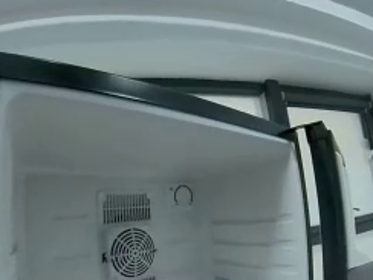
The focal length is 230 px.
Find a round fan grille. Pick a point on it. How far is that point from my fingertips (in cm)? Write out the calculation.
Where the fingertips would meet: at (180, 279), depth ≈ 11.0 cm
Round fan grille: at (130, 253), depth ≈ 36.3 cm
Ahead = object depth − fingertip depth = 36.3 − 11.0 = 25.3 cm
Right of the fingertips ≈ -6.3 cm
Down from the fingertips ≈ 7.7 cm
Total distance = √(ahead² + right² + down²) = √(25.3² + (-6.3)² + 7.7²) = 27.2 cm
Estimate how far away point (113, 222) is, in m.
0.369
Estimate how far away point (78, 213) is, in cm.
34.0
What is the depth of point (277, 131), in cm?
31.2
